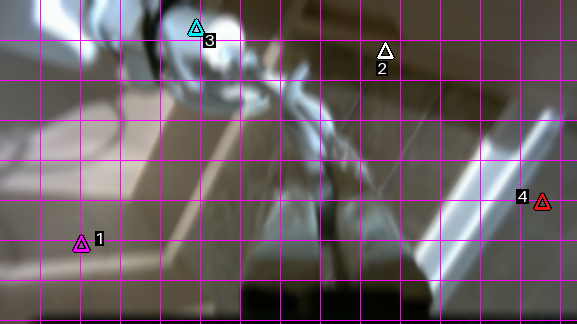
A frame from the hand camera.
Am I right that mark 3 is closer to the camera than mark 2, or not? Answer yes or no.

Yes

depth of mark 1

0.329 meters

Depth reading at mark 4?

0.936 meters

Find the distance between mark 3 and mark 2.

0.220 meters

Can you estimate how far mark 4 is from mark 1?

1.186 meters

